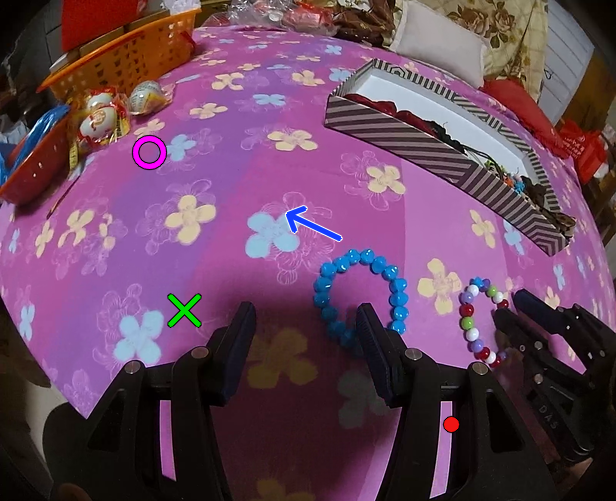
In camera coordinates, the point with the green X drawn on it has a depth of 12.2 centimetres.
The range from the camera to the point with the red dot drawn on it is 9.9 centimetres.
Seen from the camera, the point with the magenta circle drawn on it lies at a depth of 18.0 centimetres.
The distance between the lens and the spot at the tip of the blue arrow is 15.8 centimetres.
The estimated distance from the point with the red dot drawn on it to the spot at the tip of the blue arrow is 18.1 centimetres.
